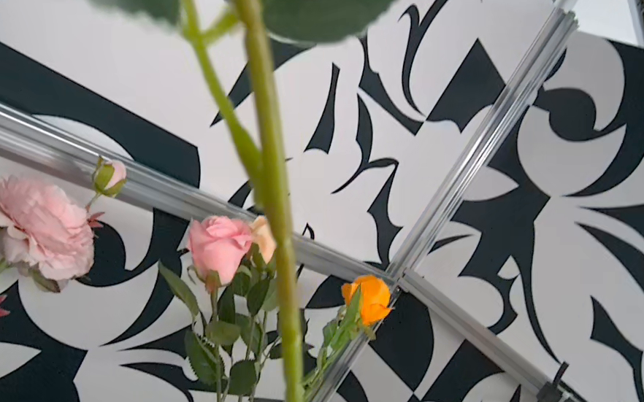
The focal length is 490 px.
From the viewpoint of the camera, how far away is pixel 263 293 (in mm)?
541

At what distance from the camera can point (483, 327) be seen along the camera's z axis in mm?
799

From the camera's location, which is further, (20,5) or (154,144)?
(154,144)

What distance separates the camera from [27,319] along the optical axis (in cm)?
53.7

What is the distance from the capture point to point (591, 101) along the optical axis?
84.7cm

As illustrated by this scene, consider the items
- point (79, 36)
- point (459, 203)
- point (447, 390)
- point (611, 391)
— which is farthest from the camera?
point (459, 203)

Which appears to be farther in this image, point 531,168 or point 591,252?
point 531,168

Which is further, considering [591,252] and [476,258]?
[476,258]

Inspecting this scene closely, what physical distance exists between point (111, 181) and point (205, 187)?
0.607 ft

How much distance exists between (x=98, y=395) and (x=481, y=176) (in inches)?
28.35

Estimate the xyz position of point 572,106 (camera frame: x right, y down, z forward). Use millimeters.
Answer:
(412, -140, 863)

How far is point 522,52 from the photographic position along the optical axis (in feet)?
2.934

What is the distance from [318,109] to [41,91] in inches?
13.06

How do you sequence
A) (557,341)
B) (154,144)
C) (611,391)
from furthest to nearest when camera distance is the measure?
(557,341)
(611,391)
(154,144)

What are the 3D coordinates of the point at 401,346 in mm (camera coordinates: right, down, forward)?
(146, 256, 897)

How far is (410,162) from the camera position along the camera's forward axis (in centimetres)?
83.6

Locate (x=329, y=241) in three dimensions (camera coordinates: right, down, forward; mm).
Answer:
(12, 64, 802)

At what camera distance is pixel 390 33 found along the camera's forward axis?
0.686m

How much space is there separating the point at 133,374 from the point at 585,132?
78.7cm

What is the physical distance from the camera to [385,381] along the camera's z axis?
2.923ft

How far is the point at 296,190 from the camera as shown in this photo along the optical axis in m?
0.707

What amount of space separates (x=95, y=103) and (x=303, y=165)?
0.951ft

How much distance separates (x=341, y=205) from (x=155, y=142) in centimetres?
32.5
